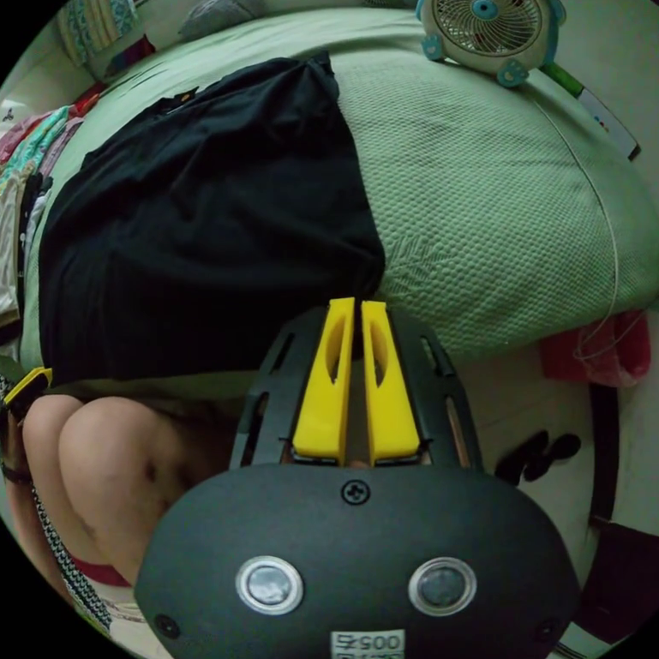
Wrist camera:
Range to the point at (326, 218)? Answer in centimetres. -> about 18.8 centimetres
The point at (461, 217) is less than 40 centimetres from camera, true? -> yes
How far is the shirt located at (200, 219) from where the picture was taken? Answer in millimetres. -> about 204 millimetres
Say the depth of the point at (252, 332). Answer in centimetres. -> about 20.6 centimetres
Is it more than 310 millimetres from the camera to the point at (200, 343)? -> no
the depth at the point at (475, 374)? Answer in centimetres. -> about 63.9 centimetres
